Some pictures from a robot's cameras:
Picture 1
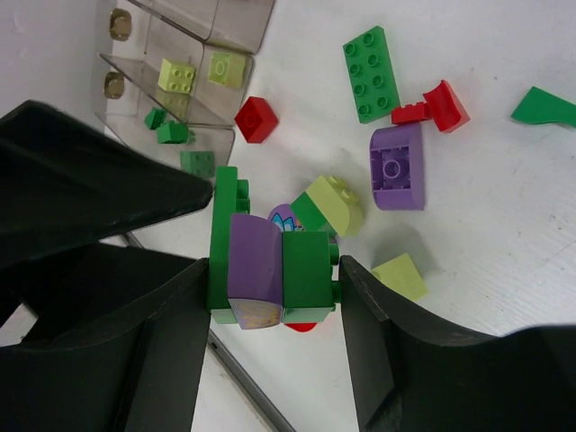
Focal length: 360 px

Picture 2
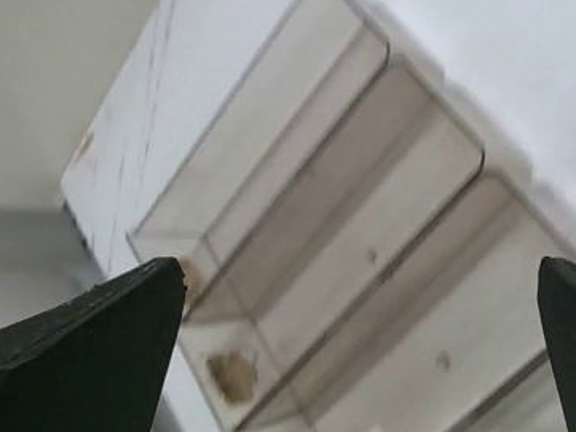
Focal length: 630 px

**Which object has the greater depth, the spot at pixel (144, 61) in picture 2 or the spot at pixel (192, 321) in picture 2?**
The spot at pixel (144, 61) in picture 2.

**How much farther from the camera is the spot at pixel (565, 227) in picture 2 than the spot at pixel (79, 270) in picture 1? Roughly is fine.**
12 centimeters.

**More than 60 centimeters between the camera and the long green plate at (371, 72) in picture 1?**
Nope.

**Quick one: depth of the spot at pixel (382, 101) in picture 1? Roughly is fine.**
26 centimeters.

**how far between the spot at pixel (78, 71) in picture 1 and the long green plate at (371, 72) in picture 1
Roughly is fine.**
58 centimeters.

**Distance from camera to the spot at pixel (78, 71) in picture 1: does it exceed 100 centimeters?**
Nope.

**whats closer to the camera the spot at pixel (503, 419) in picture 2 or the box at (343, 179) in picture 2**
The spot at pixel (503, 419) in picture 2.

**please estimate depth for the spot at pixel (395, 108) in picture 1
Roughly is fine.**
25 centimeters.

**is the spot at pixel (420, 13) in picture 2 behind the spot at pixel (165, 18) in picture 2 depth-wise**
Nope.

